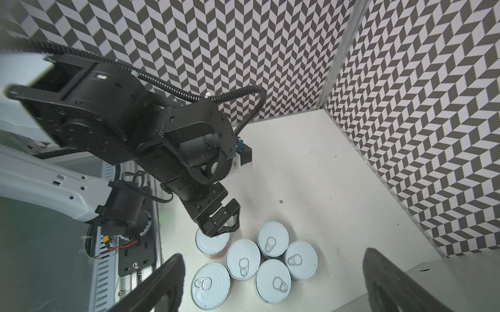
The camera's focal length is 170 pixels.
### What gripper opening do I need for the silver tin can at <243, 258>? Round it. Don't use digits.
Seven centimetres

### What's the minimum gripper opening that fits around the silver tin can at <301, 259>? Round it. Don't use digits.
Seven centimetres

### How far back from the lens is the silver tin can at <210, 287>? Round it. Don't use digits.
Thirty-four centimetres

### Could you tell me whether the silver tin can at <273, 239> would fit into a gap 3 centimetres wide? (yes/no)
No

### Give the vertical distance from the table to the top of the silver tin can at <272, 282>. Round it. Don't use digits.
Six centimetres

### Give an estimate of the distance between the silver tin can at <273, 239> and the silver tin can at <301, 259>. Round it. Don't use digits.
Seven centimetres

